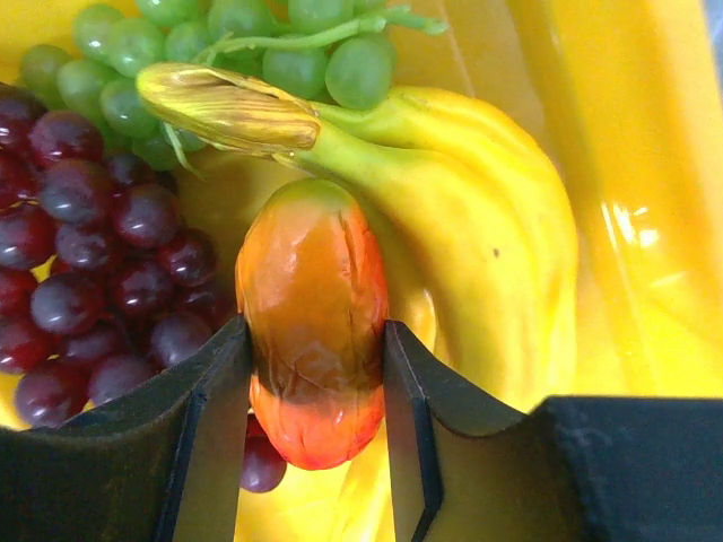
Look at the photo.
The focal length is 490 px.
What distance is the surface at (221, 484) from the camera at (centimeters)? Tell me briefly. The surface at (221, 484) has a depth from the camera of 10.2 cm.
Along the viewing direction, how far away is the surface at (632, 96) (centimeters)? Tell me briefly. From the lens, the surface at (632, 96) is about 14.0 cm away.
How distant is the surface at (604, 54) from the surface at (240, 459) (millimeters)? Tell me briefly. Measured in 3D, the distance from the surface at (240, 459) to the surface at (604, 54) is 153 mm.
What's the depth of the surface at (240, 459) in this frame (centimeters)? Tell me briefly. The estimated depth of the surface at (240, 459) from the camera is 12.0 cm.
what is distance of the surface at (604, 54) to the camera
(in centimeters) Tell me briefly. The surface at (604, 54) is at a depth of 14.6 cm.
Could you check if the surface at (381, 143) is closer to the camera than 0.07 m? No.
